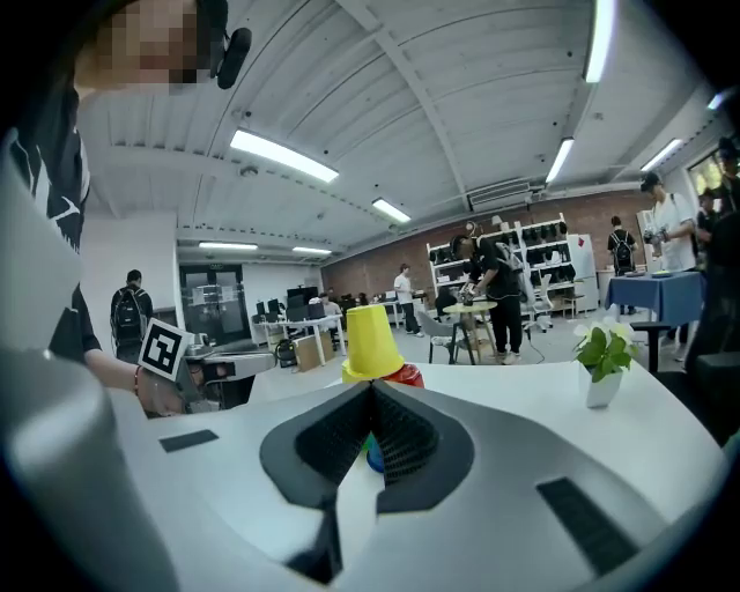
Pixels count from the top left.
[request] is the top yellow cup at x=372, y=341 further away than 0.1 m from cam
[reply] Yes
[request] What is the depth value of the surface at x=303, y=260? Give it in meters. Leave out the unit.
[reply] 5.694
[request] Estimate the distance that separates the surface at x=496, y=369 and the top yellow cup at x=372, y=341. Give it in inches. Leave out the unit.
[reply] 16.0
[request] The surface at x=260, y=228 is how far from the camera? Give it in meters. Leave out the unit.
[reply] 3.349
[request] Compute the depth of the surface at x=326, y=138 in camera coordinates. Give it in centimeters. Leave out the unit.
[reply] 159.9
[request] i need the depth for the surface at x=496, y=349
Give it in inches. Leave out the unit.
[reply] 70.0
